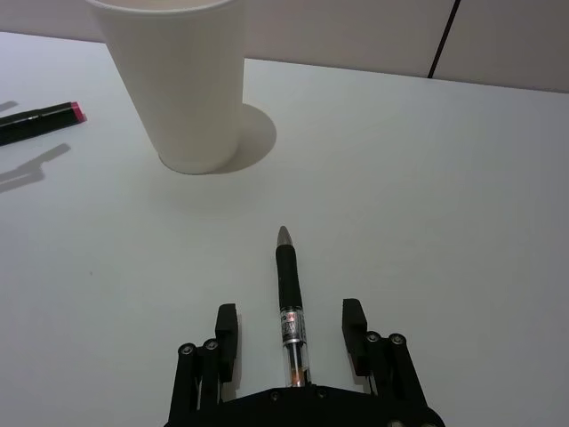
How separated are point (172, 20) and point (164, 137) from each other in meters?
0.079

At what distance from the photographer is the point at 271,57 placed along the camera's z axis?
0.367 meters

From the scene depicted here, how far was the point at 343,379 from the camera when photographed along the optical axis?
17.0 cm

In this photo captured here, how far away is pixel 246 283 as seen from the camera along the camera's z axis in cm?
19.9

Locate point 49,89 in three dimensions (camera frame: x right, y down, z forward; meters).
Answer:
(-0.210, -0.112, 0.313)

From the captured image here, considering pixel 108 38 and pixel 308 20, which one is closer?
pixel 108 38

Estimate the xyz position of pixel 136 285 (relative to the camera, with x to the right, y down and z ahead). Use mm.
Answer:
(-81, 40, 194)

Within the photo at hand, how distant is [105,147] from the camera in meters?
0.266

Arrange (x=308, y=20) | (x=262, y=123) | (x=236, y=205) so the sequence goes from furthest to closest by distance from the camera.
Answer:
(x=308, y=20), (x=262, y=123), (x=236, y=205)

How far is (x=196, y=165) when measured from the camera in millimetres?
247

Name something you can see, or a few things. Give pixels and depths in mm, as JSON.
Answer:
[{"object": "pen", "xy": [286, 285], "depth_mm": 185}]

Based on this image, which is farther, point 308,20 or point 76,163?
point 308,20

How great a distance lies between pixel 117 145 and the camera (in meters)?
0.267

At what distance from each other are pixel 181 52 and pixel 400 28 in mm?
237

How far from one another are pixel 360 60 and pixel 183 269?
0.278 m

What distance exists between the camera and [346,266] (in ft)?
0.692

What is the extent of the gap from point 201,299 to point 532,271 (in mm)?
203

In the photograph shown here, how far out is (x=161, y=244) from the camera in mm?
212
